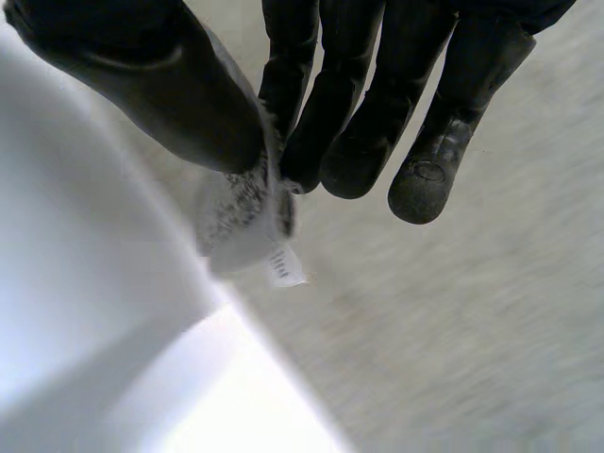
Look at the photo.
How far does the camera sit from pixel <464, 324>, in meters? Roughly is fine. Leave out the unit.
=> 0.55
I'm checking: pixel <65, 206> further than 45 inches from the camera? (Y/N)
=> N.
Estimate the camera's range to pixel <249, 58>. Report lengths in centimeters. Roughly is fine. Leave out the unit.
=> 60
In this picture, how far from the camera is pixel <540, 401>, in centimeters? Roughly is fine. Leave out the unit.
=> 54
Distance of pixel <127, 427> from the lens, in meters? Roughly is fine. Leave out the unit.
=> 0.34
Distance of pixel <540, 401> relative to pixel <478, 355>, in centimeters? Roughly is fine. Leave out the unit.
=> 10
